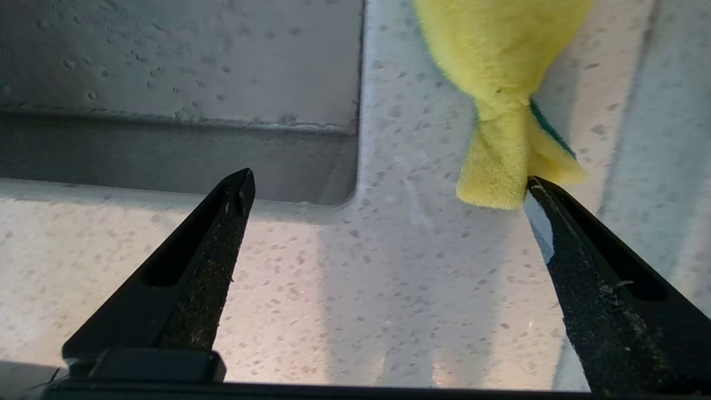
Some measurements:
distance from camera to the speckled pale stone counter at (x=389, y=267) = 0.163m
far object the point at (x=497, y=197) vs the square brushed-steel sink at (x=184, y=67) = the square brushed-steel sink at (x=184, y=67)
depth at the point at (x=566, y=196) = 0.104m
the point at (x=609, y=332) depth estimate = 0.075m
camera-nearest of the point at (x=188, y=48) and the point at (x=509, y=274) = the point at (x=509, y=274)
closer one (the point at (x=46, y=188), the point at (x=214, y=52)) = the point at (x=46, y=188)
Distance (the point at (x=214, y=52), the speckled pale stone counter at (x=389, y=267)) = 0.306m
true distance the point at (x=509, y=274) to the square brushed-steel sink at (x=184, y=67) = 0.360m
